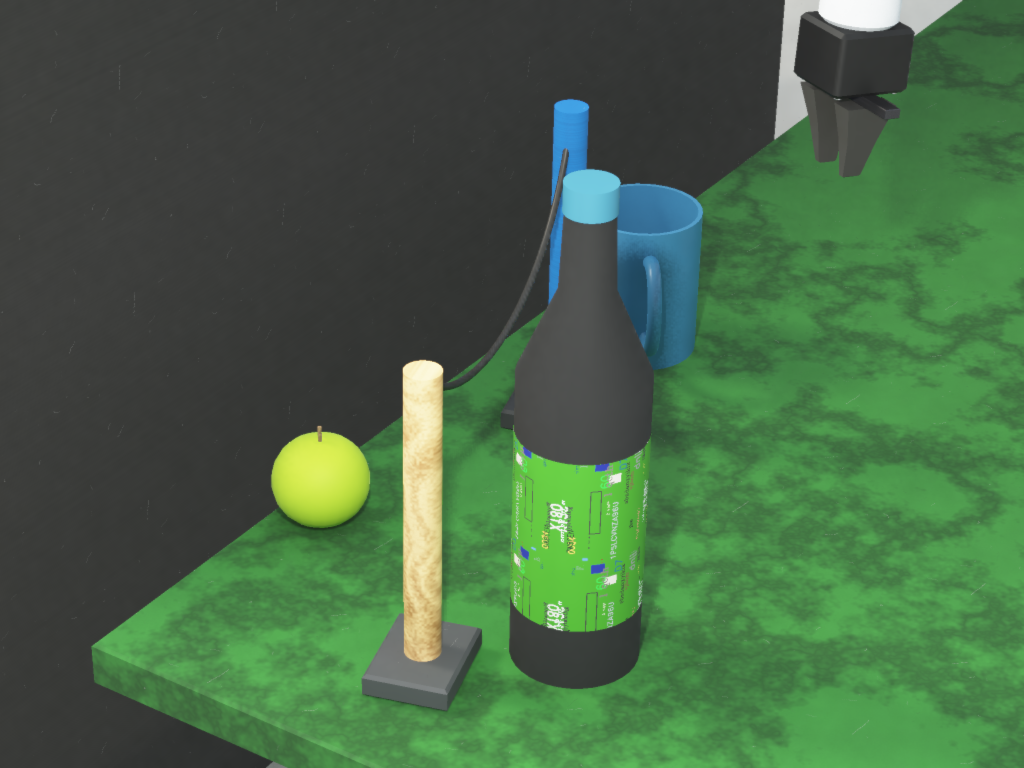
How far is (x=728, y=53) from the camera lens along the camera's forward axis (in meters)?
2.75

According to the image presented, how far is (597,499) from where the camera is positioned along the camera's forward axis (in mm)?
1366

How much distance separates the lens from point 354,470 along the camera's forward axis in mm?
1544

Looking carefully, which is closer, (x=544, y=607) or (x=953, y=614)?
(x=544, y=607)

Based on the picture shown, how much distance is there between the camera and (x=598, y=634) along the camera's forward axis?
4.635 feet

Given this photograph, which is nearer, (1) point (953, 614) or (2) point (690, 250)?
(1) point (953, 614)

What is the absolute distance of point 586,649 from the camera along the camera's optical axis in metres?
1.42

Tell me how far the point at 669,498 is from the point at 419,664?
0.25 meters

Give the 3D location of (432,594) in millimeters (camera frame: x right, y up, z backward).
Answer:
(-44, -118, -1403)

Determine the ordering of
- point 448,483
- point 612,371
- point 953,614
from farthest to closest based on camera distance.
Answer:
1. point 448,483
2. point 953,614
3. point 612,371

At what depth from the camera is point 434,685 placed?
1.41 metres

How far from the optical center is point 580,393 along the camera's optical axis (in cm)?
133.5

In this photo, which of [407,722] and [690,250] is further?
[690,250]

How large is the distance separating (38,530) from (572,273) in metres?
0.75

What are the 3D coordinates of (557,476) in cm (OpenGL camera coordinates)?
(2.5, -5.0, -136.1)

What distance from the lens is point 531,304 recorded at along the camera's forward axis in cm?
252.0

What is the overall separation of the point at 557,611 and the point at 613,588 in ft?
0.11

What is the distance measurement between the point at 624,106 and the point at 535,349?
1.25 m

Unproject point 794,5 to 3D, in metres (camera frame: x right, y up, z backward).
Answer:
(0.452, 0.606, -4.018)

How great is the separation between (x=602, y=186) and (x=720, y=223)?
2.138 ft

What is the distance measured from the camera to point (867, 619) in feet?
4.90

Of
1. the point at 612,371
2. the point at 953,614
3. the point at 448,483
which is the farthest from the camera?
the point at 448,483

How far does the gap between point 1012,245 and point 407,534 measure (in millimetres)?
722
